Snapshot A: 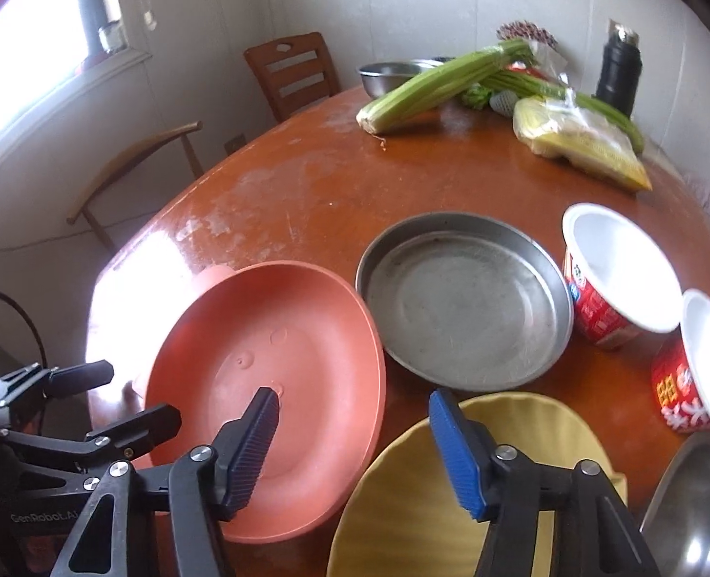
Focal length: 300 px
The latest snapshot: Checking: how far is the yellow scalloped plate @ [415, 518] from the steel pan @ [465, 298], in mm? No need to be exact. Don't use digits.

One hundred thirty-five millimetres.

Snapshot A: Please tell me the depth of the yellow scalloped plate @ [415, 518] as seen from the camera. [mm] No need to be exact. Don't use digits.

One hundred six millimetres.

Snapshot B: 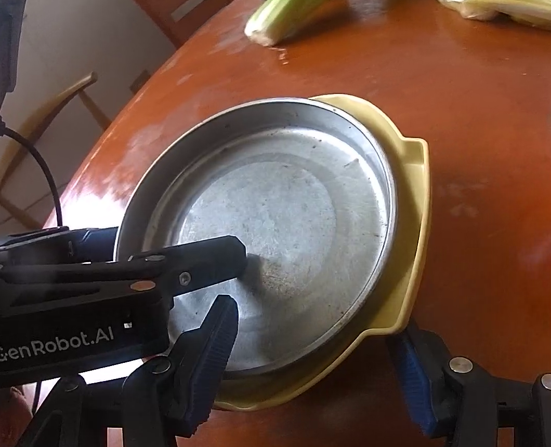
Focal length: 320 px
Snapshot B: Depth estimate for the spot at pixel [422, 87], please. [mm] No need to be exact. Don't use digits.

Two hundred six millimetres.

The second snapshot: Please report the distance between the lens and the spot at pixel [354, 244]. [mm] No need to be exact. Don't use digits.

One hundred twenty-two millimetres.

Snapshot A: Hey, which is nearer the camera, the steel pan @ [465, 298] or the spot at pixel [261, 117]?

The steel pan @ [465, 298].

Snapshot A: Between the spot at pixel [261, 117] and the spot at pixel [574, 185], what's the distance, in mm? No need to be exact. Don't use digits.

One thousand two hundred sixty-nine millimetres.

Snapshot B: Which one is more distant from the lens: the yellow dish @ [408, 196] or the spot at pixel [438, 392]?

The yellow dish @ [408, 196].

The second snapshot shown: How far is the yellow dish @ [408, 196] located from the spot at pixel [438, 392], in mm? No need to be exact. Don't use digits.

Seventy-one millimetres.

